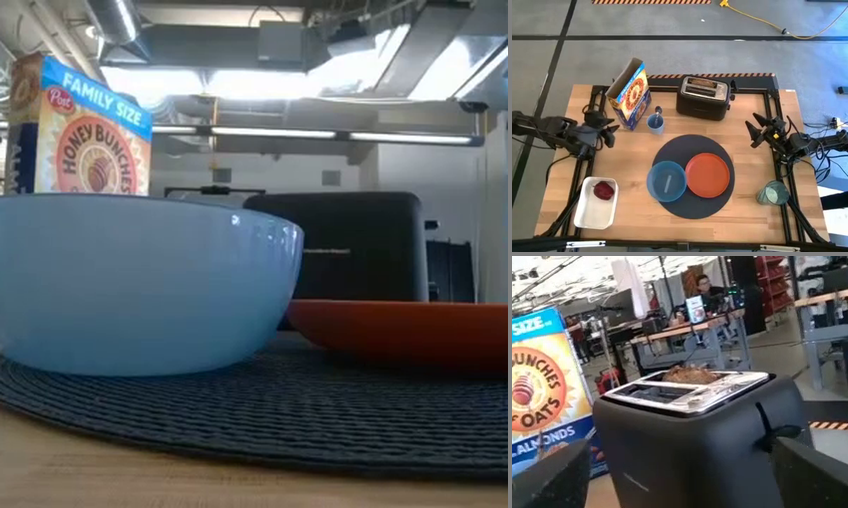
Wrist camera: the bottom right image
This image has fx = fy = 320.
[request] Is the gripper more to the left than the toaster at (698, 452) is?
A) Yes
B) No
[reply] A
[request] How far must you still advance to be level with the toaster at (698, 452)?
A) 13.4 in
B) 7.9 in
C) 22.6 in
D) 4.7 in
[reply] D
